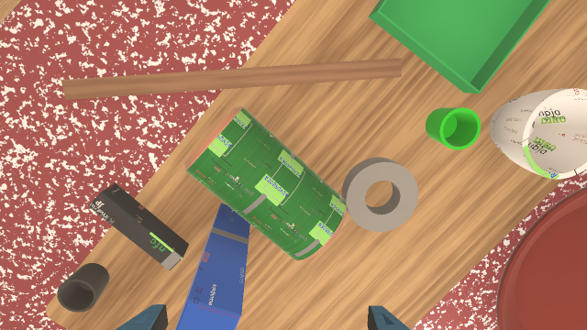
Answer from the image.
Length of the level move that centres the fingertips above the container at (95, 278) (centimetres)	19 cm
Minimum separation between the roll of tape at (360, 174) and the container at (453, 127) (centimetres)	4 cm
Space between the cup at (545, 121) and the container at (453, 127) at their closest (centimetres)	2 cm
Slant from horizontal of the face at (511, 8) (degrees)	0 deg
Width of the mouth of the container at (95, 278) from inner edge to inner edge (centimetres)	3 cm
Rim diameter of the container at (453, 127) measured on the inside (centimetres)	3 cm
